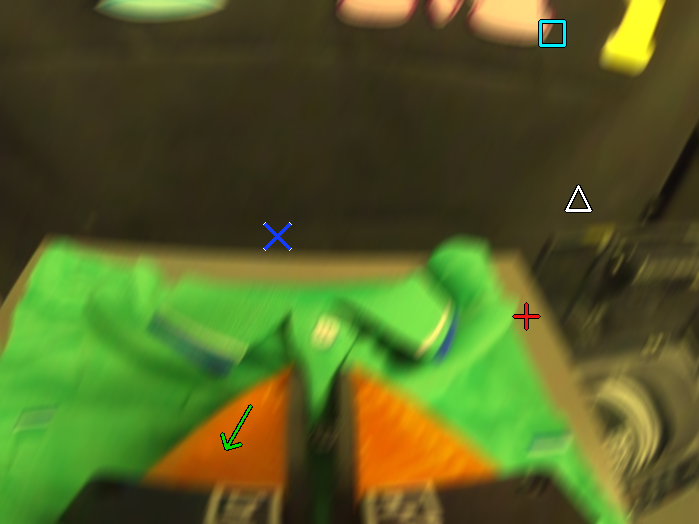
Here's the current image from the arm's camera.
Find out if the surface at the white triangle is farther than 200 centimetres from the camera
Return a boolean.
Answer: false
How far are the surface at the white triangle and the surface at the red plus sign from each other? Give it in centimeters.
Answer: They're about 76.5 centimetres apart.
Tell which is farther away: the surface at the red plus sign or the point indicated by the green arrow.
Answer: The surface at the red plus sign.
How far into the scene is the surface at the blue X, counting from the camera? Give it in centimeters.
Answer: The camera is 84.5 centimetres from the surface at the blue X.
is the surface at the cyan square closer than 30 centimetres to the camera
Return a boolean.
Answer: false
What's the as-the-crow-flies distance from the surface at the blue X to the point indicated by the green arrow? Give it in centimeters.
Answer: Estimated: 76.5 centimetres.
